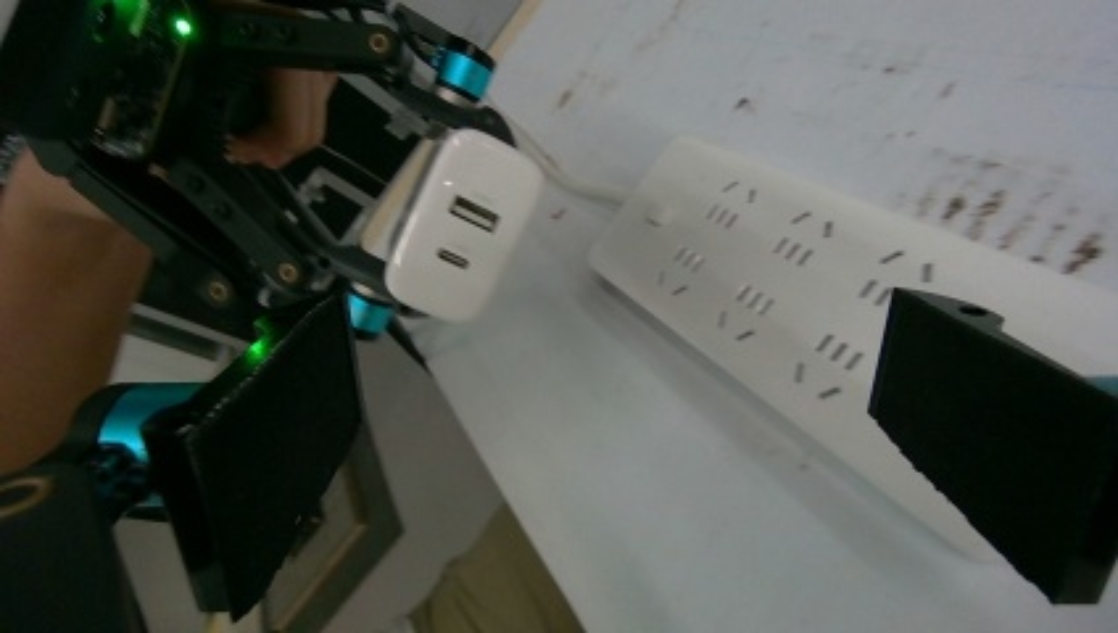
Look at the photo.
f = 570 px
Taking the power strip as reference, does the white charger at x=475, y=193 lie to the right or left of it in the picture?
left
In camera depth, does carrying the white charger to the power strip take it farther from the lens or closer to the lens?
farther
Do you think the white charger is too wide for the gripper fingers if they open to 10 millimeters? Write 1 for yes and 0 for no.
1
